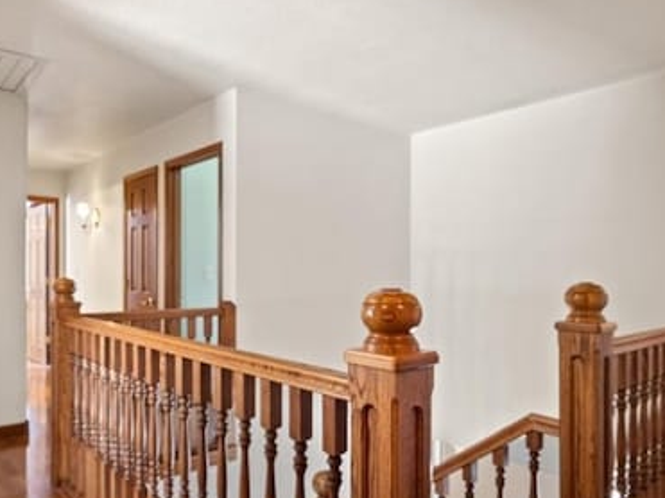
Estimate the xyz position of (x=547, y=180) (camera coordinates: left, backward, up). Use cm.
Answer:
(-139, -381, 44)

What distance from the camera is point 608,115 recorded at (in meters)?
3.56

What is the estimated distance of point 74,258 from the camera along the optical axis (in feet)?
20.2

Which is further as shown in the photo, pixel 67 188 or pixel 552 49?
pixel 67 188

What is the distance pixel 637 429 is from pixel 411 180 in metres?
2.81

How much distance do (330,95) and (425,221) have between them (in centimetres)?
136

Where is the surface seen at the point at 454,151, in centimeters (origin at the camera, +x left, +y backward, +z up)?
(-90, -432, 73)

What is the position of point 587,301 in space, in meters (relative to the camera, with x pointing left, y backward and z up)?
(-0.79, -1.81, -0.17)

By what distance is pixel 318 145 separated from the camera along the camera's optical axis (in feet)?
13.0

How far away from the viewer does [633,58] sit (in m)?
3.16

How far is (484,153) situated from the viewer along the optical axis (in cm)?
414

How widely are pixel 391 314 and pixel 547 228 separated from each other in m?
3.04

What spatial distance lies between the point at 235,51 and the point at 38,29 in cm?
100

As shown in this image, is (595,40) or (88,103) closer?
(595,40)

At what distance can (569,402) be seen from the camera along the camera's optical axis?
184cm

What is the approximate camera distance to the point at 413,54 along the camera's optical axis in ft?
10.1

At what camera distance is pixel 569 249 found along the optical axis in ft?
12.1

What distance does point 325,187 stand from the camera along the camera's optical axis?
398cm

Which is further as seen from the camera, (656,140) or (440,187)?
(440,187)

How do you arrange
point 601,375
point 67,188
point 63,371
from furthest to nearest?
point 67,188, point 63,371, point 601,375

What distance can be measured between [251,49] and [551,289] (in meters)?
2.41

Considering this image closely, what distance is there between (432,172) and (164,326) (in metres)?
2.46

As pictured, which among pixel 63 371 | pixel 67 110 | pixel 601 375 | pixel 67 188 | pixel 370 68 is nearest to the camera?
pixel 601 375
